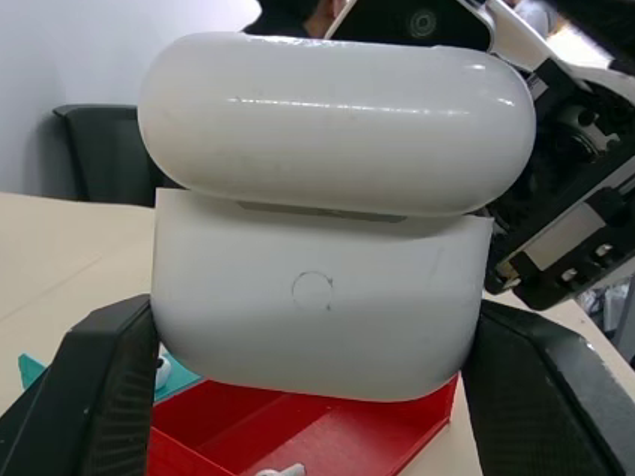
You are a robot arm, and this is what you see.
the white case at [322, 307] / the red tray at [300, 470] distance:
17.6 cm.
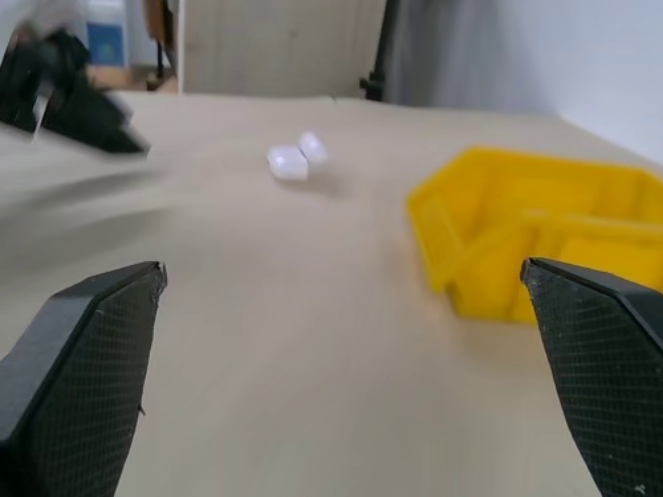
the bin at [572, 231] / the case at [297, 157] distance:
25.7 cm.
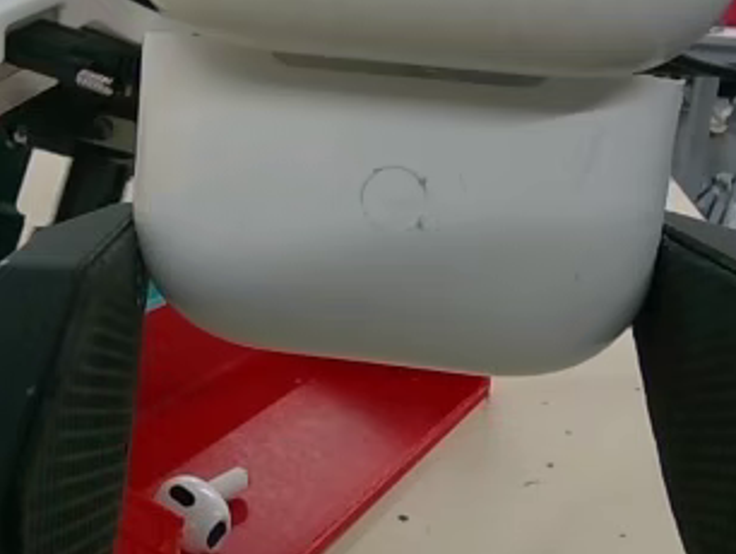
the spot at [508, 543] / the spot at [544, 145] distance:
19.6 cm.
